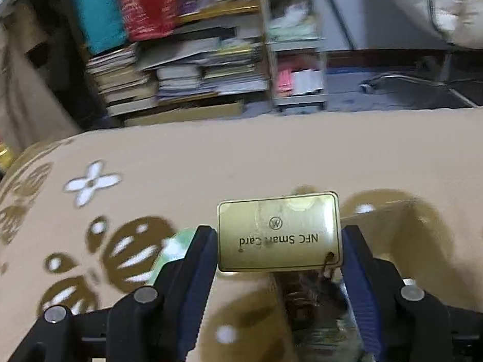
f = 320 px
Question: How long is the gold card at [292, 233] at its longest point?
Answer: A ruler laid along the gold card at [292, 233] would read about 0.047 m.

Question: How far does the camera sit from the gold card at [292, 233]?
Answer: In this image, the depth of the gold card at [292, 233] is roughly 0.118 m.

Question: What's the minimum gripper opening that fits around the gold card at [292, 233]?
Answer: Side to side, the width of the gold card at [292, 233] is about 0.028 m.

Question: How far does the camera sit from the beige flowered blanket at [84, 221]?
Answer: The distance from the camera to the beige flowered blanket at [84, 221] is 0.406 m.

